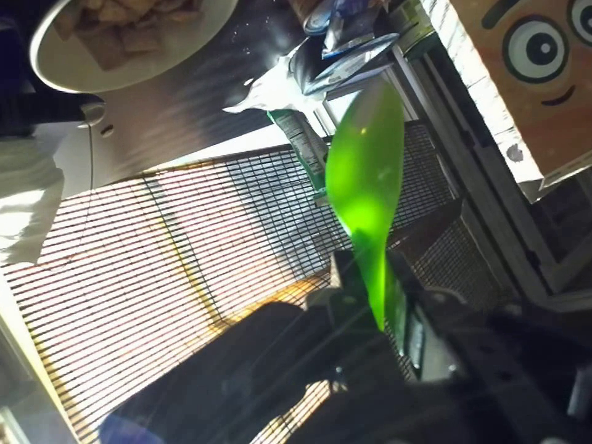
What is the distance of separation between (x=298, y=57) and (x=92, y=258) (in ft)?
2.492

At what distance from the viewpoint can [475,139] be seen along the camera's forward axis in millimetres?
2070

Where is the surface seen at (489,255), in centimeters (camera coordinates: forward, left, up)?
(203.9, -86.5, -15.1)

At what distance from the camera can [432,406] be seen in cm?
8.5

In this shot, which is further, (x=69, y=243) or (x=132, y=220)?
(x=132, y=220)

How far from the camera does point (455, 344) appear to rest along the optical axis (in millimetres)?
99

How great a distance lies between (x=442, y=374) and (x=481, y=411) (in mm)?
22

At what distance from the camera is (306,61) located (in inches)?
22.69

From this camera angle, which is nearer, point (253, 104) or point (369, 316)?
point (369, 316)

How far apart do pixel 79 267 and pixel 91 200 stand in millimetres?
166

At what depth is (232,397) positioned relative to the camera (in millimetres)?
95

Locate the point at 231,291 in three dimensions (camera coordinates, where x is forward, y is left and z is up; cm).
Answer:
(130.5, 18.7, -20.1)

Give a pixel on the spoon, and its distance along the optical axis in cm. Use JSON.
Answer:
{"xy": [365, 179], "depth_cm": 15.5}

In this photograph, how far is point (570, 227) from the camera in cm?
209.2

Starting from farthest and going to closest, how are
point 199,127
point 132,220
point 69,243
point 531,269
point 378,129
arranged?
1. point 531,269
2. point 132,220
3. point 69,243
4. point 199,127
5. point 378,129

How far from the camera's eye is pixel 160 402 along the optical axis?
0.087 metres

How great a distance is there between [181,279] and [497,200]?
1.497m

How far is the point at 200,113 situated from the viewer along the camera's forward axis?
0.623 metres
